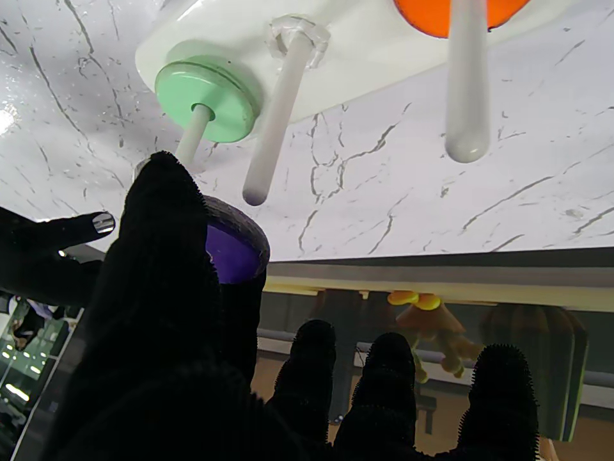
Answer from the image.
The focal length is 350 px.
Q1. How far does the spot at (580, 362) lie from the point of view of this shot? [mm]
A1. 489 mm.

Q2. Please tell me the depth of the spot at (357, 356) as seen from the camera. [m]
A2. 0.659 m.

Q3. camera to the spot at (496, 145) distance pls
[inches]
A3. 9.6 in.

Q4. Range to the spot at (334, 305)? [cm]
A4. 73.7 cm.

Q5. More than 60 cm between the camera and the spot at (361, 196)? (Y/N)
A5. N.

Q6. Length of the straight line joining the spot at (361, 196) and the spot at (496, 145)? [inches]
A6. 4.9 in.

